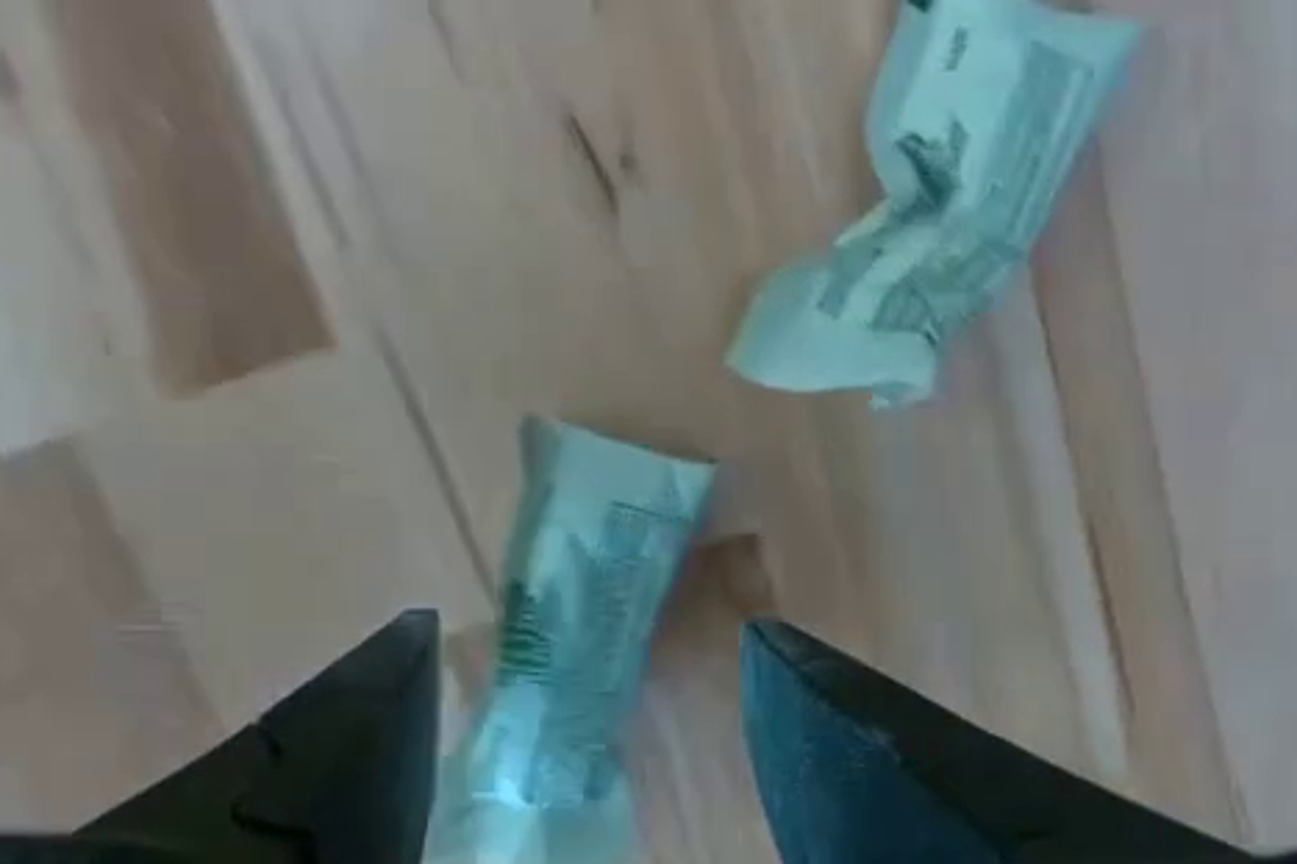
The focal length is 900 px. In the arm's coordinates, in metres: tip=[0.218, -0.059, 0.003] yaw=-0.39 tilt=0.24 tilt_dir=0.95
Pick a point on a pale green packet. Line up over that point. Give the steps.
Pale green packet: at (531, 820)
Where the gripper would land: (597, 648)
Offset right in the image: about -0.008 m
Offset up in the image: about -0.025 m
Image right, in the arm's axes = (cos(yaw), sin(yaw)) = (cos(-0.39), sin(-0.39)) = (0.925, -0.380)
Image up, in the arm's axes = (-sin(yaw), cos(yaw)) = (0.380, 0.925)
Move = offset right * image right + offset up * image up = -0.008 * (0.925, -0.380) + (-0.025) * (0.380, 0.925) = (-0.017, -0.020) m
Target = tip + move = (0.218, -0.059) + (-0.017, -0.020) = (0.201, -0.079) m
Distance to move = sqrt((-0.017)^2 + (-0.020)^2) = 0.026 m
Lined up before the move (within 0.02 m)? 0.026 >= 0.02, so no
